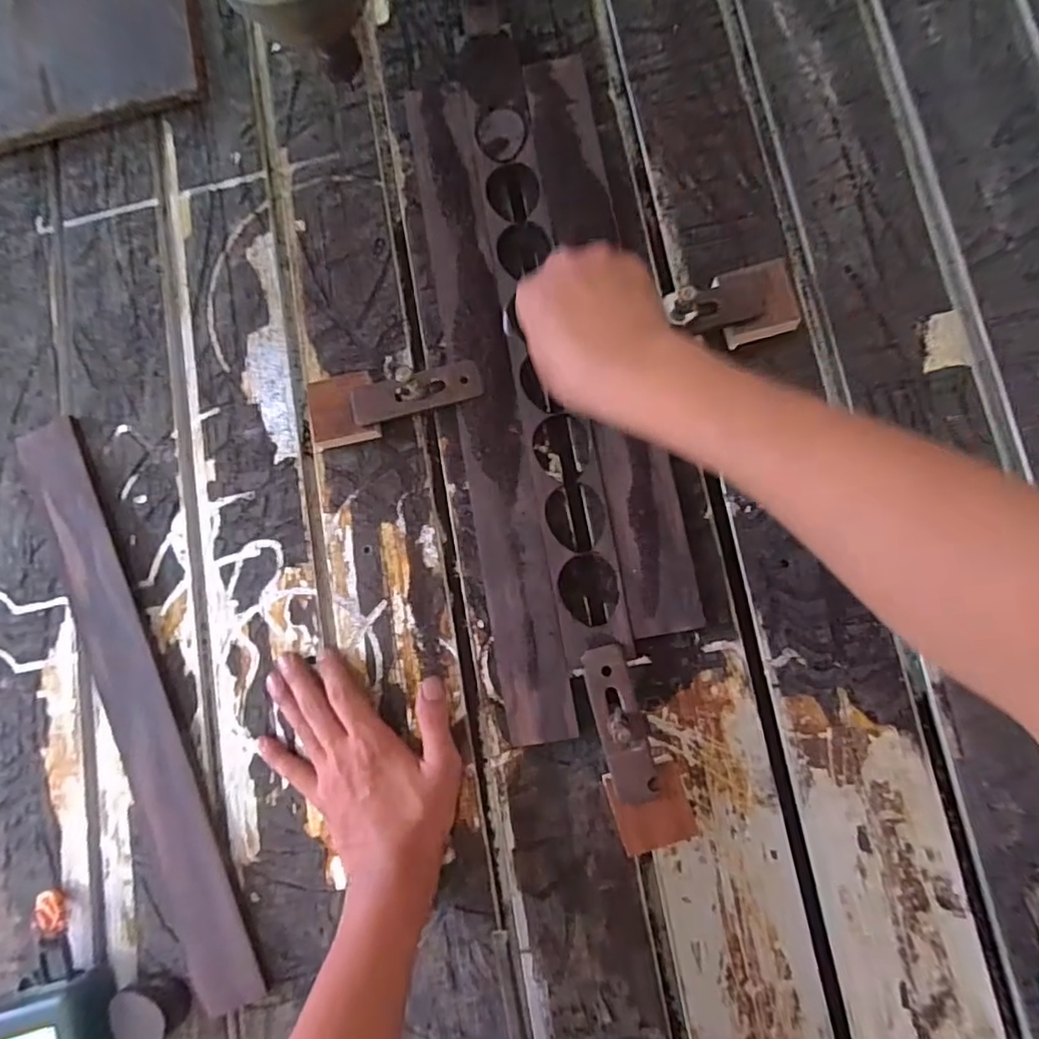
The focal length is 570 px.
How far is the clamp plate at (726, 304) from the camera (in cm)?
41.0
